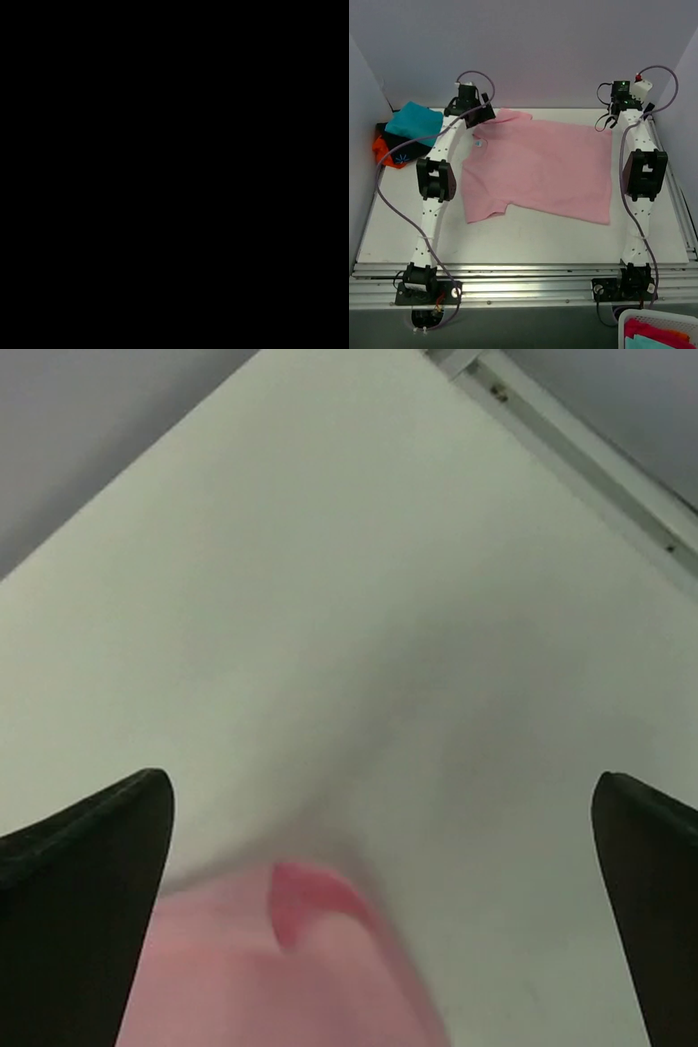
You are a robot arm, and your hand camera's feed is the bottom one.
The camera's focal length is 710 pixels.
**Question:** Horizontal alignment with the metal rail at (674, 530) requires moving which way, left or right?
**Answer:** right

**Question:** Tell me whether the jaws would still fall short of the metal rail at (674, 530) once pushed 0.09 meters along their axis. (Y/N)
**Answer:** Y

